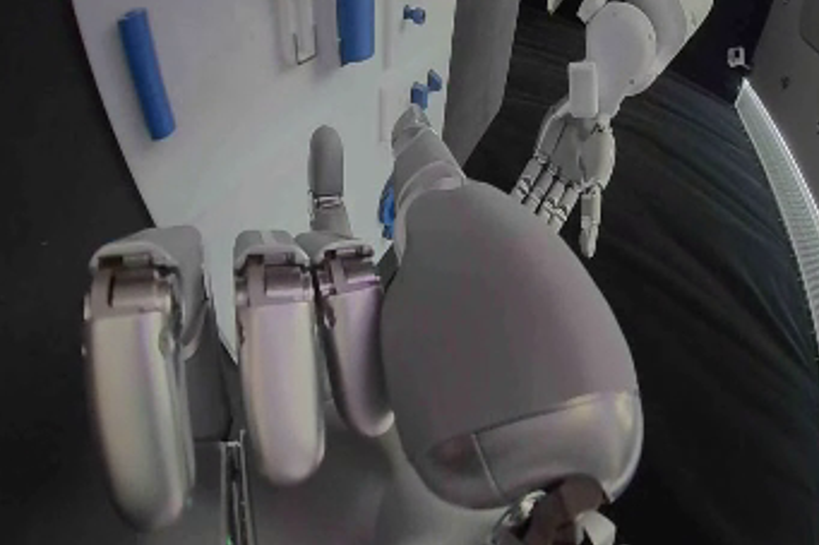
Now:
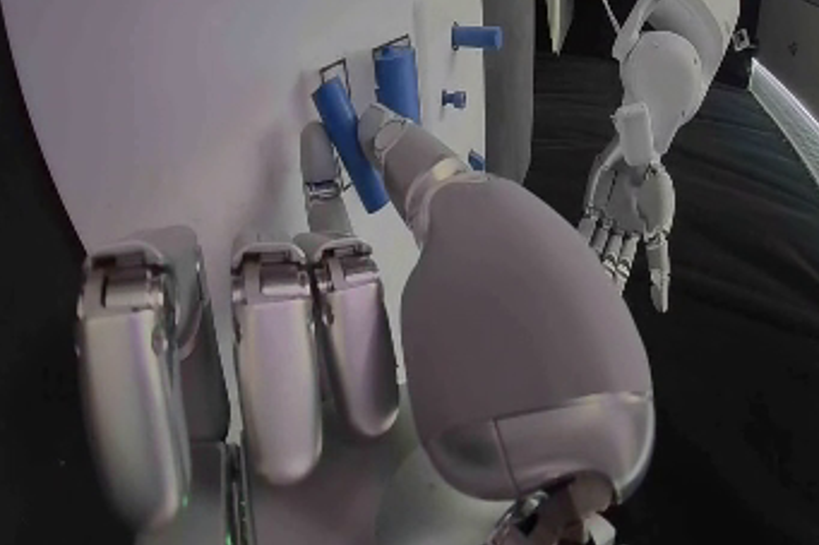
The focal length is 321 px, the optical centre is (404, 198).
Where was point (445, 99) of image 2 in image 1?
[406, 14]
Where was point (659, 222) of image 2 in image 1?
[595, 175]
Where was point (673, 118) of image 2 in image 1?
[621, 84]
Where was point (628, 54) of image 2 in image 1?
[592, 15]
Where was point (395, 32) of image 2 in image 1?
out of view
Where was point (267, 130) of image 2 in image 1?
[241, 3]
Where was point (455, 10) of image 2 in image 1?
out of view
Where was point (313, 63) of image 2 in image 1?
out of view
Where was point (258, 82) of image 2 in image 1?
out of view
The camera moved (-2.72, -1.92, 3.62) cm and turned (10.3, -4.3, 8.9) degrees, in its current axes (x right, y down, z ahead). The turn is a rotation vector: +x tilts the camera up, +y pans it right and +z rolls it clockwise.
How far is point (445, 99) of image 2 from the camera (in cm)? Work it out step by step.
Same point in image 1: (406, 14)
Lens distortion: too large to triangulate
Depth ≈ 27.5 cm
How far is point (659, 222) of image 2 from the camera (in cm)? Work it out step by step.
Same point in image 1: (595, 175)
Lens distortion: too large to triangulate
Depth ≈ 28.8 cm
